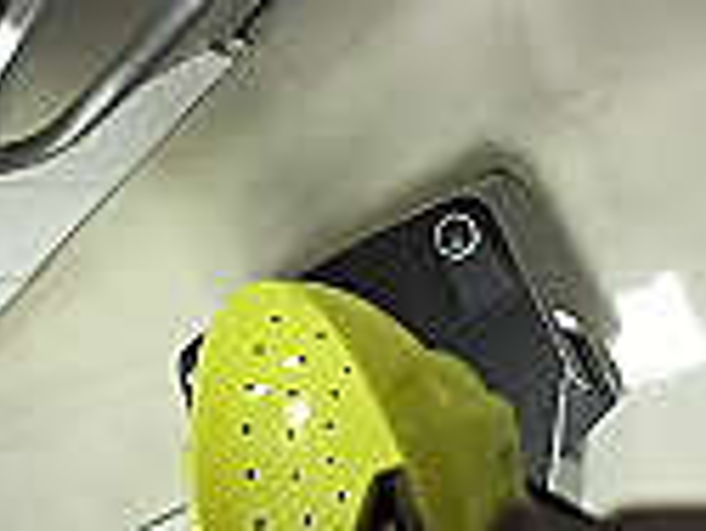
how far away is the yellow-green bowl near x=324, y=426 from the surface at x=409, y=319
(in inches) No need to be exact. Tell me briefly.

About 19 inches apart.

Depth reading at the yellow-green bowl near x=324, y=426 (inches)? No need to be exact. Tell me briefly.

Somewhere near 7 inches.

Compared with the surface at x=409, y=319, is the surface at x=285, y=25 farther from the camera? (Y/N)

Y

